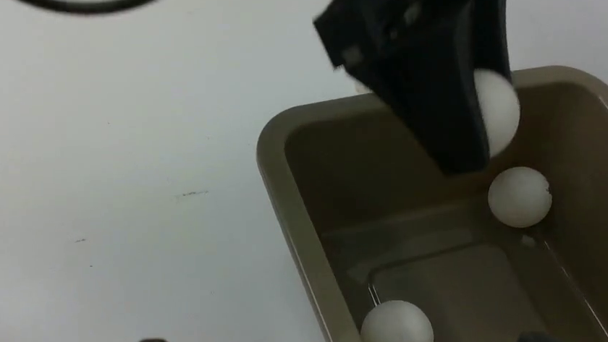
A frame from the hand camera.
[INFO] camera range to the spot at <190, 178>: 16.7 inches
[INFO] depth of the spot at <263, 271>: 15.3 inches
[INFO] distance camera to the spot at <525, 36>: 19.5 inches
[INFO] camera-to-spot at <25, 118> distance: 17.1 inches
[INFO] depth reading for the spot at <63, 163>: 16.4 inches
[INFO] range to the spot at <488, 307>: 15.8 inches
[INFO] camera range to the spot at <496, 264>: 16.7 inches
